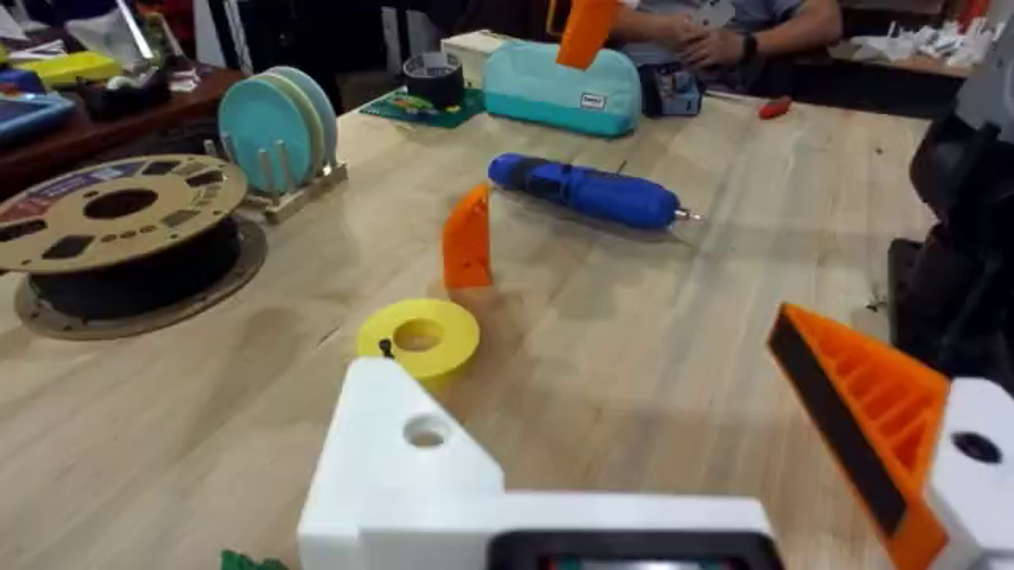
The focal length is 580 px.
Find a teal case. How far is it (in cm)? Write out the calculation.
Pixel: (563, 83)
Edge pixels: (482, 80), (640, 97)
Apparent span = √((640 - 482)² + (97 - 80)²) = 159 px
Actual span ≈ 22.5 cm
Distance from the camera = focal length · actual span / apparent span = 580 · 22.5 / 159 = 82.1 cm
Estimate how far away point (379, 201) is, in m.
0.62
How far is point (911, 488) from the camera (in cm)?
13.6
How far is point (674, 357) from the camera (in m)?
0.42
